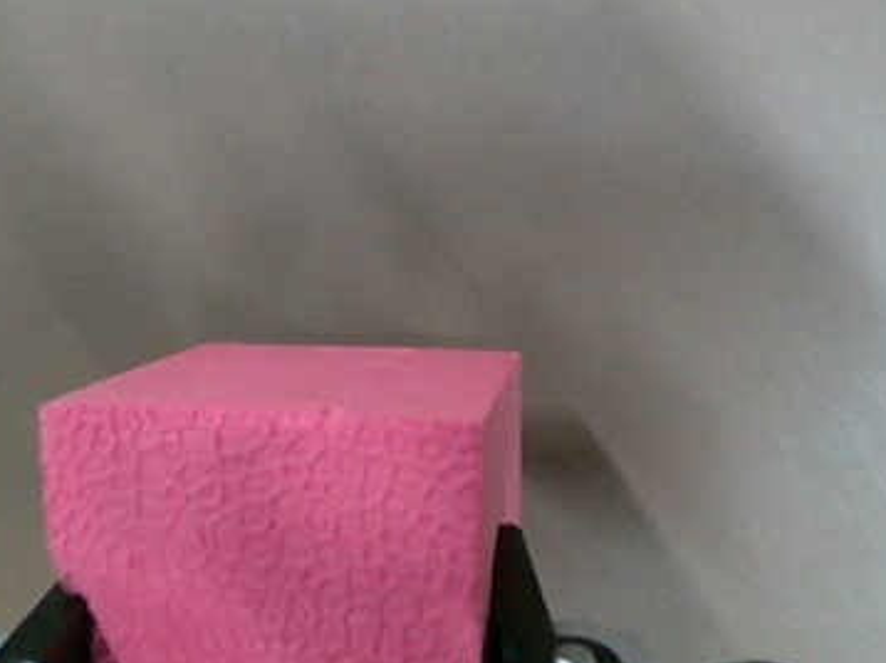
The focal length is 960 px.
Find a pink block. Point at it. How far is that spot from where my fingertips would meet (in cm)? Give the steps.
Where the fingertips would meet: pixel (306, 565), depth ≈ 16.4 cm
Pink block: pixel (273, 515), depth ≈ 12.3 cm
Forward = object depth − fingertip depth = 12.3 − 16.4 = -4.1 cm
Right of the fingertips ≈ -0.2 cm
Down from the fingertips ≈ -2.1 cm
Distance = √(forward² + right² + down²) = √((-4.1)² + (-0.2)² + (-2.1)²) = 4.6 cm
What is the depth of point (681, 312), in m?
0.18
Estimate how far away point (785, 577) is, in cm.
17.6
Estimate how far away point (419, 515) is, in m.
0.12
